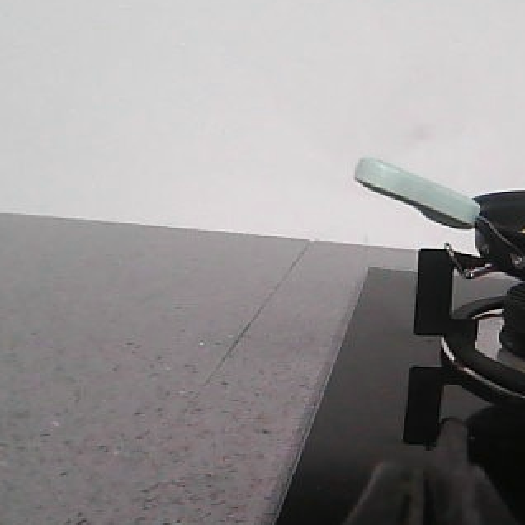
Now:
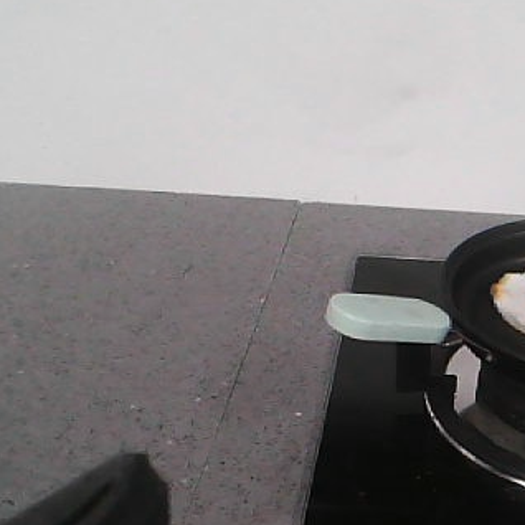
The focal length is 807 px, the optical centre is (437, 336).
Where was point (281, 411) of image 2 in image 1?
[289, 357]
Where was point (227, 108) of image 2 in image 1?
[246, 142]
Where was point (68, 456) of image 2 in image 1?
[55, 372]
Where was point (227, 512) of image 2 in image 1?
[228, 416]
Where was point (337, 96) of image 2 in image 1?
[354, 133]
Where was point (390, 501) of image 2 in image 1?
[410, 414]
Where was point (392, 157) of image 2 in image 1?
hidden
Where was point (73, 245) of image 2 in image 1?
[79, 251]
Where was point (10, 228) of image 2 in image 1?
[16, 239]
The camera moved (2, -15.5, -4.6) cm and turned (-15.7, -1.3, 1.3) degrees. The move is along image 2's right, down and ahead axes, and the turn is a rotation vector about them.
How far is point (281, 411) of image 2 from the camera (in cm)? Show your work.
In image 1: (289, 357)
Lens distortion: small
Corrected for the turn = (289, 357) rotated by (15.7, 1.3, -1.3) degrees = (302, 135)
Disparity in y = 135 - 411 = -276 px
Pixels from centre = 135 - 336 = -201 px
Depth = (focal length · move down - pixels from centre · move ahead) / disparity = (807 · (-15.5) - (-201) · (-4.6)) / (-276) = (-12508.5 - 924.6) / (-276) = -13433.1 / (-276) = 48.7 cm
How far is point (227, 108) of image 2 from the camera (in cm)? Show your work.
In image 1: (246, 142)
Lens distortion: small
Corrected for the turn = (246, 142) rotated by (15.7, 1.3, -1.3) degrees = (237, -108)
Disparity in y = -108 - 108 = -216 px
Pixels from centre = -108 - 336 = -444 px
Depth = (focal length · move down - pixels from centre · move ahead) / disparity = (807 · (-15.5) - (-444) · (-4.6)) / (-216) = (-12508.5 - 2042.4) / (-216) = -14550.9 / (-216) = 67.4 cm
